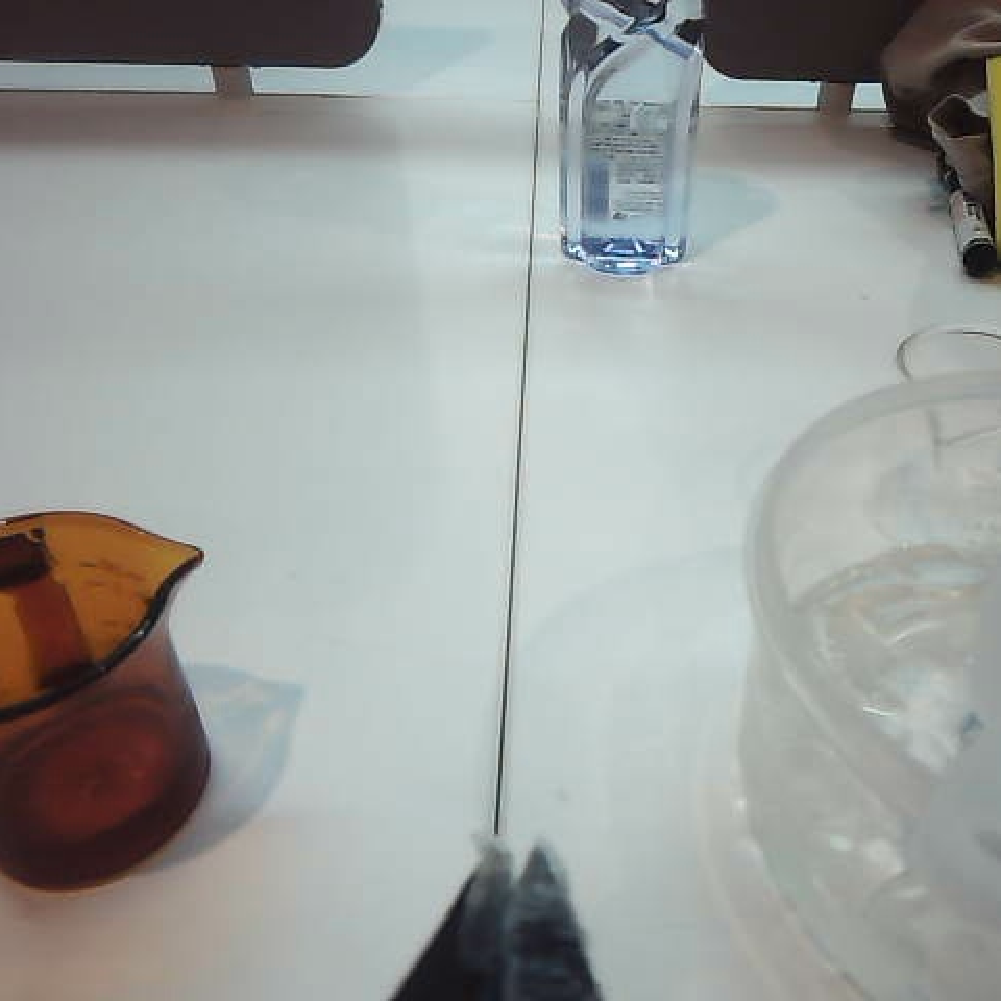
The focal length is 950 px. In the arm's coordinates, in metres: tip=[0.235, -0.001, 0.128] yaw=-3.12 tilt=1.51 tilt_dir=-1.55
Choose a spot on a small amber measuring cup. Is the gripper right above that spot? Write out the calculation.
Small amber measuring cup: pixel (57, 697)
Going straight down, the gripper lands: below the image
Error right in the image ≈ -0.089 m
Error up in the image ≈ 0.059 m
Image right, in the arm's axes = (cos(yaw), sin(yaw)) = (cos(-3.12), sin(-3.12)) = (-1.000, -0.022)
Image up, in the arm's axes = (-sin(yaw), cos(yaw)) = (0.022, -1.000)
Move = error right × image right + error up × image up = -0.089 × (-1.000, -0.022) + 0.059 × (0.022, -1.000) = (0.090, -0.057) m
Target = tip + move = (0.235, -0.001) + (0.090, -0.057) = (0.325, -0.058) m
Distance to move = √(0.090² + (-0.057)²) = 0.107 m
Lined up (within 0.02 m)? 0.107 ≥ 0.02, so no
